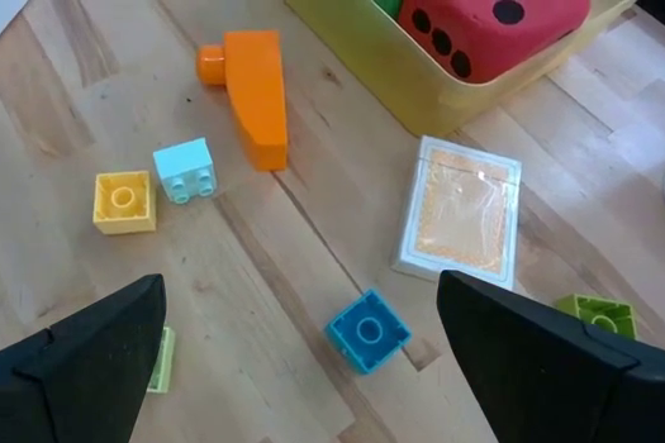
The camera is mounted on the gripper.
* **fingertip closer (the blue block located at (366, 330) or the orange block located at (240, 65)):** The blue block
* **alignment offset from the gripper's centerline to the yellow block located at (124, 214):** 0.097 metres to the left / 0.023 metres down
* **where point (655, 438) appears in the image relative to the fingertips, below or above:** Below
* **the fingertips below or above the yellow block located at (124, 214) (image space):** Below
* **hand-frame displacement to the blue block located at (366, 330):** 0.039 metres to the right / 0.074 metres down / 0.089 metres forward
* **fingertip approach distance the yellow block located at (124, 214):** 0.132 metres
